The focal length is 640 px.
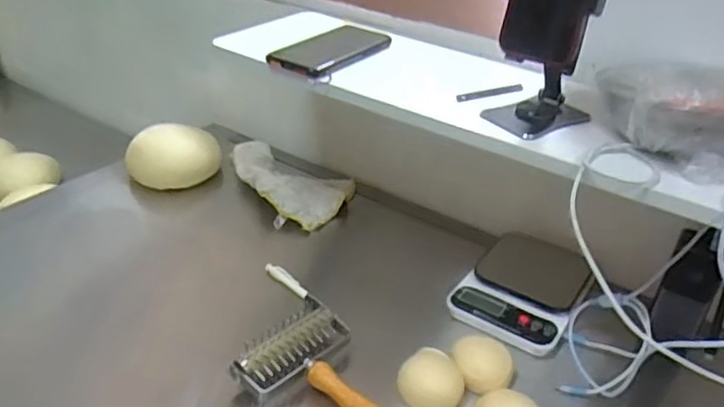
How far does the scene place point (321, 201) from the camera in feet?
3.036

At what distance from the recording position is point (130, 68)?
1.671 m

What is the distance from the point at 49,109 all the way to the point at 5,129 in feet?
0.505

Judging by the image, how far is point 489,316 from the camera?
0.730 metres

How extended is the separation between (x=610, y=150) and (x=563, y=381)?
25.5cm

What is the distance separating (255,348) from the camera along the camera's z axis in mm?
640

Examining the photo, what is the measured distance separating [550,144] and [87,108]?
1.524 meters

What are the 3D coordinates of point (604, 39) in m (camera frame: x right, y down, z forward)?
(0.306, -0.207, 0.803)

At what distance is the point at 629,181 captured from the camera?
1.814 feet

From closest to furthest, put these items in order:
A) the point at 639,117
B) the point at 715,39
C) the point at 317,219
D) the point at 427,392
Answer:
1. the point at 639,117
2. the point at 427,392
3. the point at 715,39
4. the point at 317,219

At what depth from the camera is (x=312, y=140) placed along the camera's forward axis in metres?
1.069

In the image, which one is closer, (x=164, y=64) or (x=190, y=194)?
(x=190, y=194)

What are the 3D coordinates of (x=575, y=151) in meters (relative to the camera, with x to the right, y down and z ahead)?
(0.198, -0.048, 0.589)

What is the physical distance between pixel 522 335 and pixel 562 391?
7.4 cm

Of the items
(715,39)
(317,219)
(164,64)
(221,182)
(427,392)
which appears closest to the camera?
(427,392)

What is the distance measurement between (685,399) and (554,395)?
213 millimetres

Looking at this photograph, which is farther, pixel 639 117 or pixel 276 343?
pixel 276 343

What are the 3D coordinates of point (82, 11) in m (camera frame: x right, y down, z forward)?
(-0.730, -0.502, 1.661)

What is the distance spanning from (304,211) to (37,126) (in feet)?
3.815

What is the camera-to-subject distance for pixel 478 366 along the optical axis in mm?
644

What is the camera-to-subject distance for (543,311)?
741 millimetres

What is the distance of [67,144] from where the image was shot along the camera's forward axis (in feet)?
5.864

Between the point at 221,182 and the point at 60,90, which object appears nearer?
the point at 221,182
